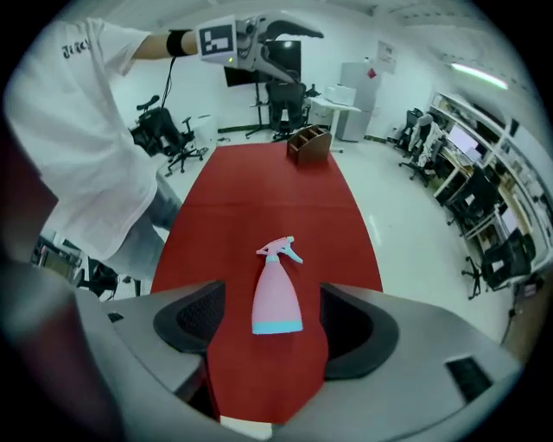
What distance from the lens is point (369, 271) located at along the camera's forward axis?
0.277 meters

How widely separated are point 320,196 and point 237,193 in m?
0.283

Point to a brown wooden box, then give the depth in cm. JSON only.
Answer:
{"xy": [309, 142], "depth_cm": 44.9}

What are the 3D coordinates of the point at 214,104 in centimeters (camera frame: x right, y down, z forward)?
(-117.0, -226.0, 195.8)

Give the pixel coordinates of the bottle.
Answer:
[277, 290]

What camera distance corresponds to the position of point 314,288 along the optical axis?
0.266 meters

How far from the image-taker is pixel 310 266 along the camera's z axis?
297 millimetres

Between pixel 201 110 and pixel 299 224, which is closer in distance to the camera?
pixel 299 224

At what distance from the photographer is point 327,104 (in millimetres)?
1231

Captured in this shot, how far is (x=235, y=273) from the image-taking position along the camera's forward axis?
290 millimetres

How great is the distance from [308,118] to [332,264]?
206.6 centimetres

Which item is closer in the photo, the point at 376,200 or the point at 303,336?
the point at 303,336

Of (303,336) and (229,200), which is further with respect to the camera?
(229,200)

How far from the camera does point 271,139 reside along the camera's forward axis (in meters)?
2.160

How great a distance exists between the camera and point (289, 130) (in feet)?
5.229

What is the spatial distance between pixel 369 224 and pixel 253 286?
1332 mm

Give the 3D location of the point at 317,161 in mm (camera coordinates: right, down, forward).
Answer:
(193, -259, 538)

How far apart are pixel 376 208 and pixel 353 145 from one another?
4.738 ft

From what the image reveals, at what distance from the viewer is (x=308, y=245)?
328mm
